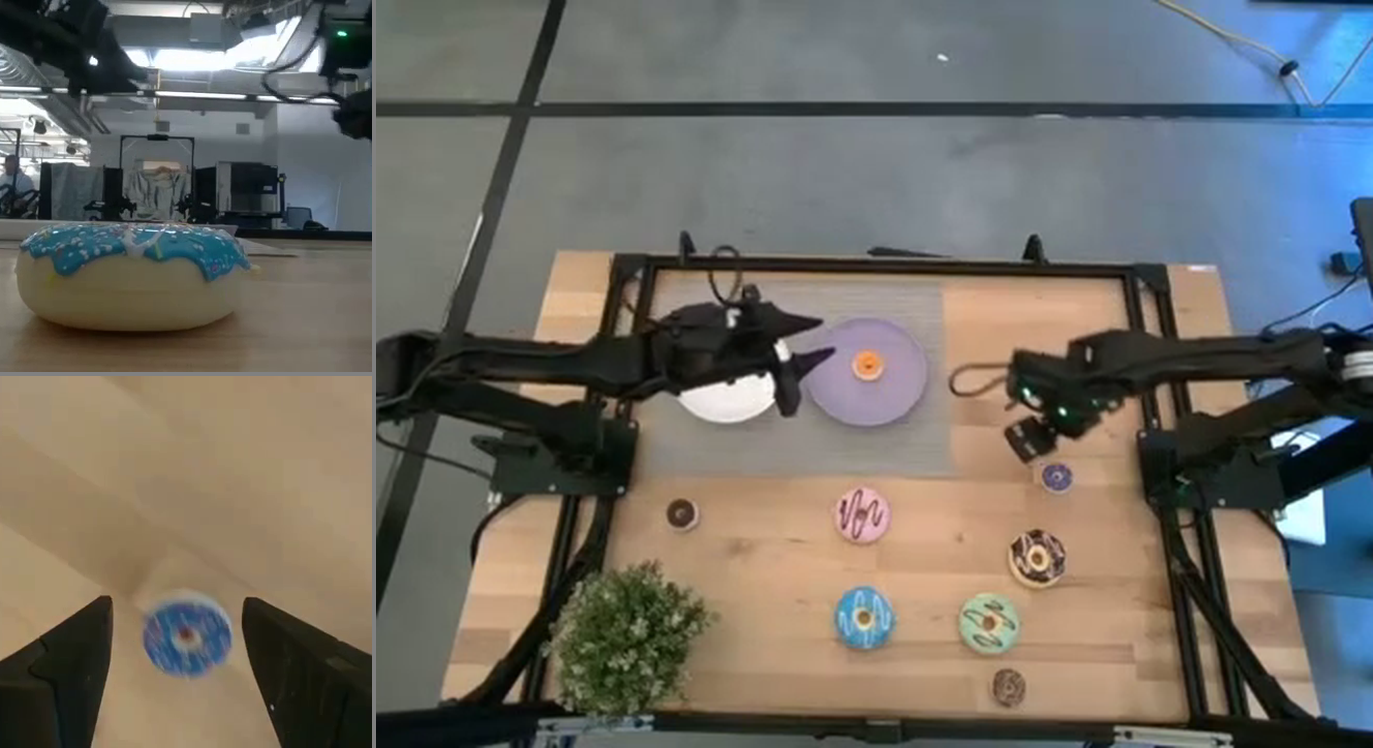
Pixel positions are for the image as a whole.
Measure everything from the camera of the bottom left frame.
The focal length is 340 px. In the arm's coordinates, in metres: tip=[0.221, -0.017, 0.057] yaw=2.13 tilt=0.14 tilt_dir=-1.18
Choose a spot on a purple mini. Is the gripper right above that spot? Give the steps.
Purple mini: pixel (188, 633)
Where the gripper would land: (189, 553)
Gap right in the image ≈ 0.002 m
Gap up in the image ≈ -0.039 m
Image right, in the arm's axes = (cos(yaw), sin(yaw)) = (cos(2.13), sin(2.13)) = (-0.531, 0.848)
Image up, in the arm's axes = (-sin(yaw), cos(yaw)) = (-0.848, -0.531)
Move = gap right · image right + gap up · image up = 0.002 · (-0.531, 0.848) + (-0.039) · (-0.848, -0.531) = (0.032, 0.022) m
New position = tip + move = (0.221, -0.017) + (0.032, 0.022) = (0.253, 0.005) m
Distance to move = √(0.032² + 0.022²) = 0.039 m
Lined up (within 0.02 m)? 0.039 ≥ 0.02, so no
